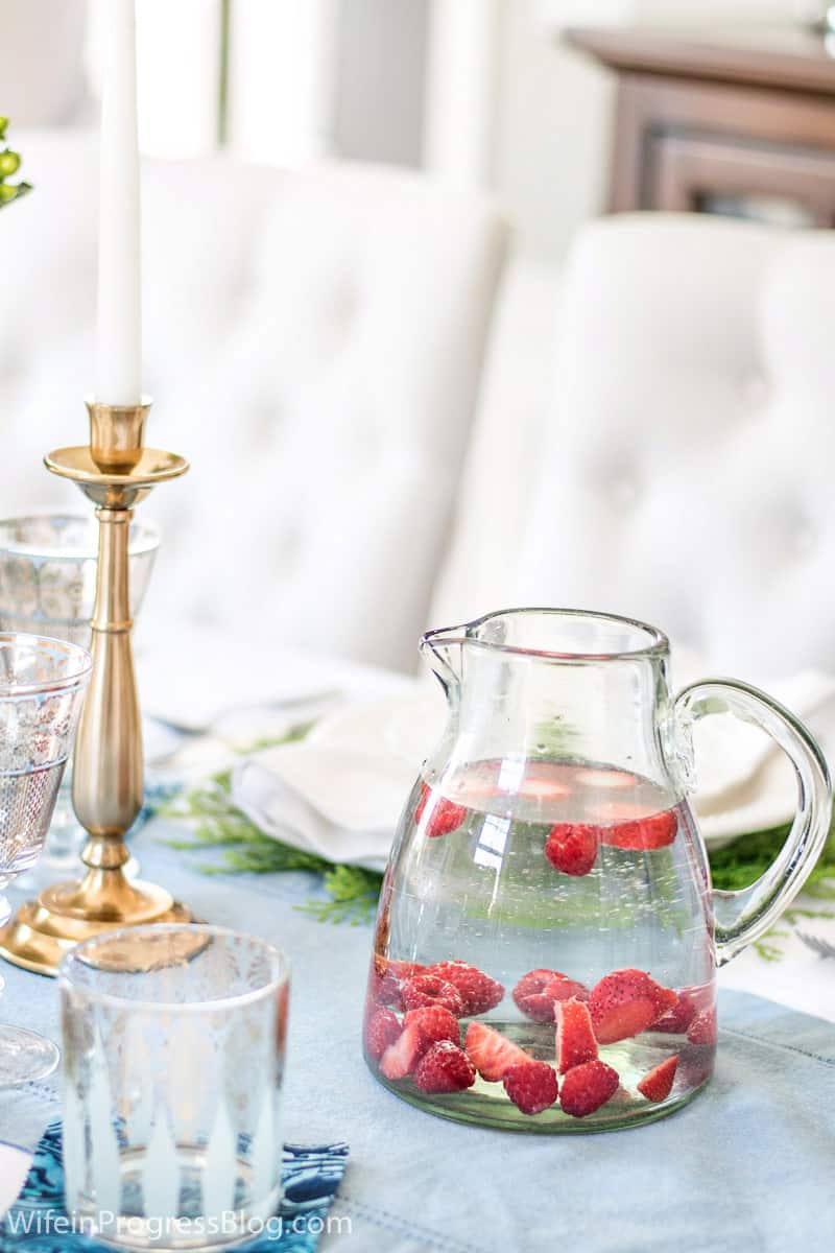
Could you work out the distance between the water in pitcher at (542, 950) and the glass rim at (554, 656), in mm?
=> Roughly 117 millimeters in a straight line.
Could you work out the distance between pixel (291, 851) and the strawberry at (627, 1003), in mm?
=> Roughly 317 millimeters in a straight line.
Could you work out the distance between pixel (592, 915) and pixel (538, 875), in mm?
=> Roughly 27 millimeters in a straight line.
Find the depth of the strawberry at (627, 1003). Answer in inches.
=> It's about 39.2 inches away.
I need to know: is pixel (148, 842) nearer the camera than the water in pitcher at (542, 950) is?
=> No.
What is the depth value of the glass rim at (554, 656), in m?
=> Around 0.999 meters.
